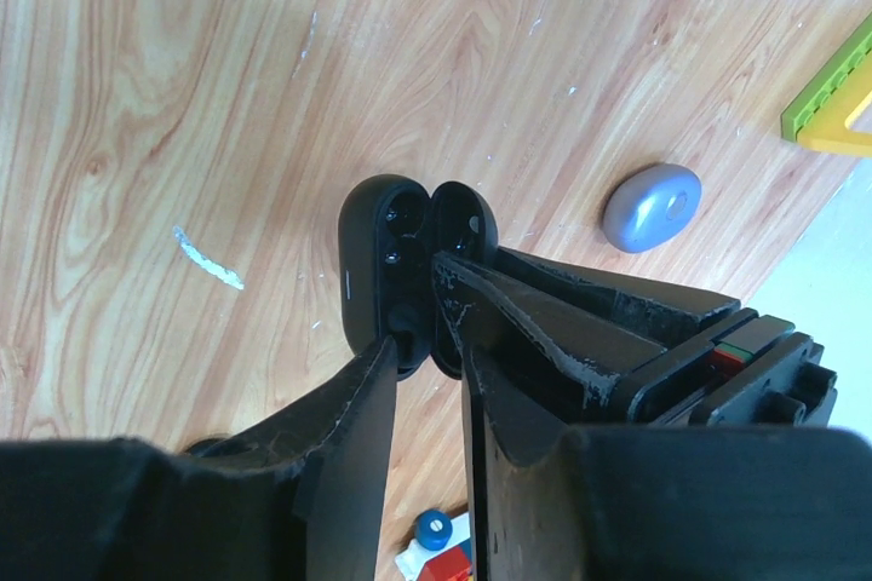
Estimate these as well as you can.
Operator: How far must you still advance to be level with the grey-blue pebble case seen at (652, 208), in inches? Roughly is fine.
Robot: Roughly 5in
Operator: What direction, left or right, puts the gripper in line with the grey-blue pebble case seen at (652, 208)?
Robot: Right
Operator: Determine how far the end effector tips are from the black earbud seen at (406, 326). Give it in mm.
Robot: Roughly 17mm
